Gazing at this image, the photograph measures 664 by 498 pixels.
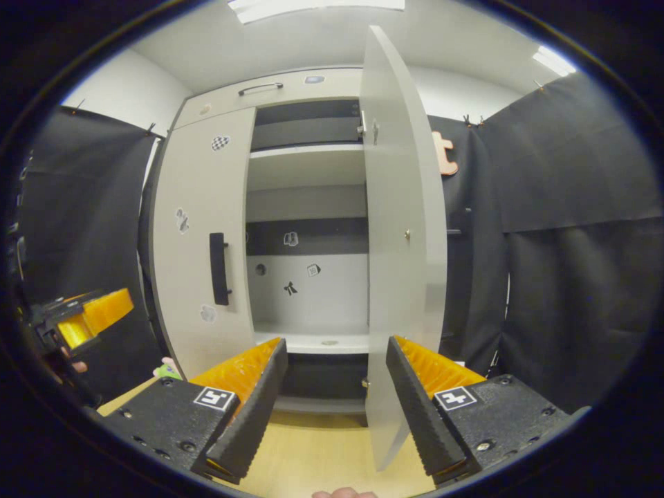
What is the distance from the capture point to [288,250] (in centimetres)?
70.5

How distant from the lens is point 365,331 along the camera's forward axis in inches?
21.56

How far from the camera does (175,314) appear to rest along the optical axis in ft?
1.30

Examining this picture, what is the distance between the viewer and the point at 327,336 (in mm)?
516

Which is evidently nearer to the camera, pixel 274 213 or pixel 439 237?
pixel 439 237

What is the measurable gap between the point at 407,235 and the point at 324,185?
557mm

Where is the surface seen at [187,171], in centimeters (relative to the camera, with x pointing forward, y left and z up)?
(39.3, 32.5, 20.0)

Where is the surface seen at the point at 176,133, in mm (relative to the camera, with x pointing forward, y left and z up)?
(398, 411, 349)

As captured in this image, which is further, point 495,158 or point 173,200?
point 495,158

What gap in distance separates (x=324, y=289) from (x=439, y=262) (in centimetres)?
59.6

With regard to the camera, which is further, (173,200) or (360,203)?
(360,203)

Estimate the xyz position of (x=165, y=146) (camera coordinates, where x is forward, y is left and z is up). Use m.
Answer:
(0.395, 0.438, 0.310)

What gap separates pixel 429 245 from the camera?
123mm

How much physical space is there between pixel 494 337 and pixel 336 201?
1126 millimetres

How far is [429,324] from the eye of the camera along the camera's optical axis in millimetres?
123

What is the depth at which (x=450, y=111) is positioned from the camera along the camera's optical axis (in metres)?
0.91

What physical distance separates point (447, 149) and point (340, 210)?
0.75 meters

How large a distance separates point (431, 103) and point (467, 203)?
0.73 m

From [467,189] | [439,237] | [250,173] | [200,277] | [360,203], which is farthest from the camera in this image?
[467,189]

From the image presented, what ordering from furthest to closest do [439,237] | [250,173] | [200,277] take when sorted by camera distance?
[250,173], [200,277], [439,237]

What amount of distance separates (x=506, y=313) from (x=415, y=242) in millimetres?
1159

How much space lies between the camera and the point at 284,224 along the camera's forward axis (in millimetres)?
706

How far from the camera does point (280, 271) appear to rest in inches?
27.76
